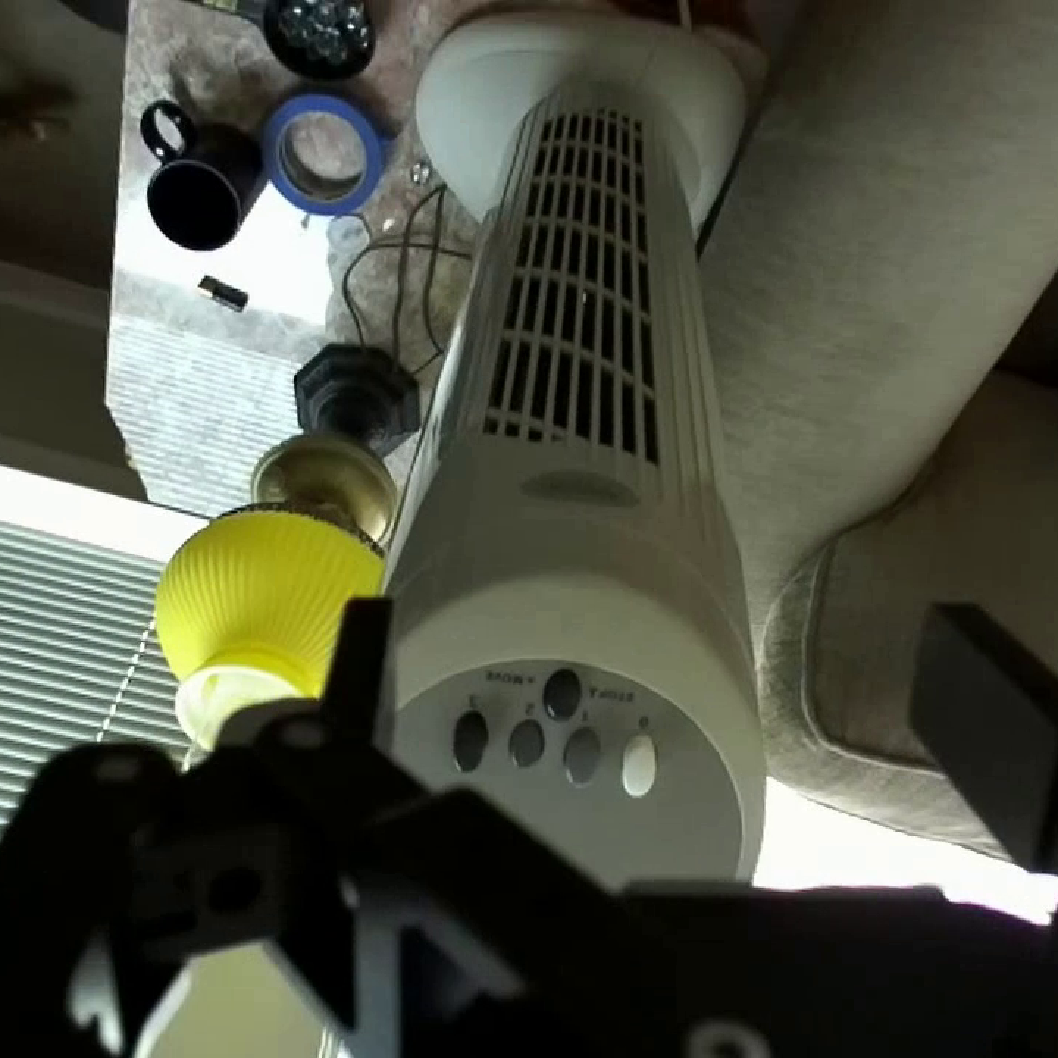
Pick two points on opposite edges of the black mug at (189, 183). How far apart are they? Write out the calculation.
Real span ≈ 10.4 cm
Edge pixels: (168, 236), (214, 124)
Apparent span = √((214 − 168)² + (236 − 124)²) = 121 px
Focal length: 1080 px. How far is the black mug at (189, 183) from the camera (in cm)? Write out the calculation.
Depth = focal length × real span / apparent span = 1080 × 10.4 / 121 = 92.8 cm
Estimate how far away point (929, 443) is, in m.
0.972
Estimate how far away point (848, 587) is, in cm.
96.8
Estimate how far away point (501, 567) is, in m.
0.334
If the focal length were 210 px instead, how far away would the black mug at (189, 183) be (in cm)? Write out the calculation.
Depth = focal length × real span / apparent span = 210 × 10.4 / 121 = 18.0 cm
